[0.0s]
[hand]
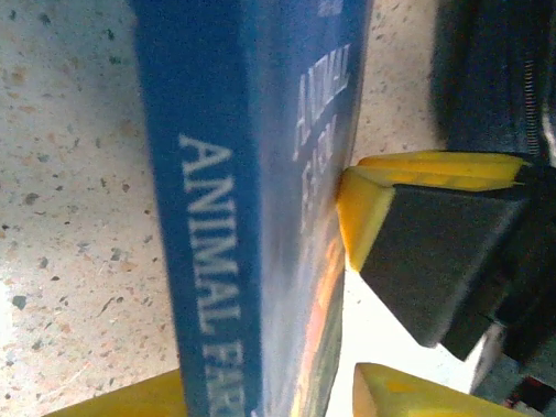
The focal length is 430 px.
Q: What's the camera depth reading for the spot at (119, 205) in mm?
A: I'd say 121 millimeters.
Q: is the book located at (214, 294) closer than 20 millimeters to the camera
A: No.
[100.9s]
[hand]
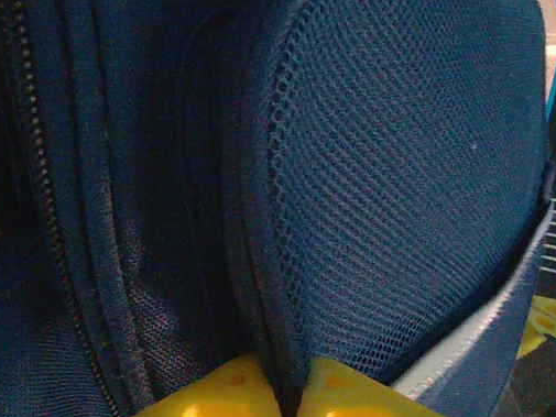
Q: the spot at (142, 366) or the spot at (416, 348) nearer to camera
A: The spot at (142, 366) is closest.
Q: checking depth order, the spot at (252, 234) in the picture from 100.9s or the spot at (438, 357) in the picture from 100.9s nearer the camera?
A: That would be the spot at (252, 234) in the picture from 100.9s.
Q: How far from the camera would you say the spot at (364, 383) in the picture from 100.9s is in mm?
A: Looks like 76 millimeters.
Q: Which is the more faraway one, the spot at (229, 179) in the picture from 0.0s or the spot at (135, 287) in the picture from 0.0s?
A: I'd go with the spot at (135, 287) in the picture from 0.0s.
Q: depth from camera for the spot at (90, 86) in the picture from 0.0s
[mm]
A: It's about 106 millimeters away.
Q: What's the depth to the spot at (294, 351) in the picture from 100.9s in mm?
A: Maybe 83 millimeters.
